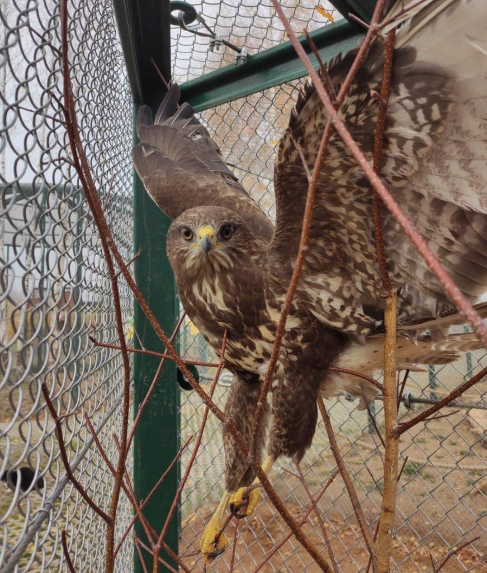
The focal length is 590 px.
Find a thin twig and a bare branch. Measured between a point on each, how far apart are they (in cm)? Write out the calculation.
Thin twig: at (112, 272), depth: about 45.1 cm
Bare branch: at (346, 477), depth: about 56.8 cm
Offset across the image: about 27.6 cm
Depth offset = 56.8 - 45.1 = 11.7 cm
Straight-line distance = sqrt(offset across the image^2 + depth offset^2) = sqrt(27.6^2 + 11.7^2) = 30.0 cm
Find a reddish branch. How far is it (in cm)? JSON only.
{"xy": [148, 313], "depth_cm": 46.1}
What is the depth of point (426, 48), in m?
0.58
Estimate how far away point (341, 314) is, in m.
0.82
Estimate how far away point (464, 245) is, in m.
0.74
